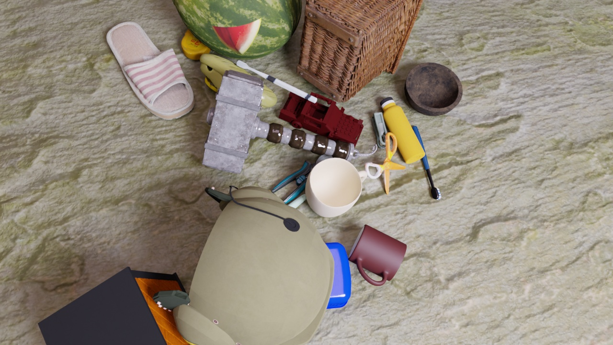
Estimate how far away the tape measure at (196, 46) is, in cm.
95.5
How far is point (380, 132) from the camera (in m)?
0.907
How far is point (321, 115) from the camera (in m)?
0.867
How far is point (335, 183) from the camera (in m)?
0.775
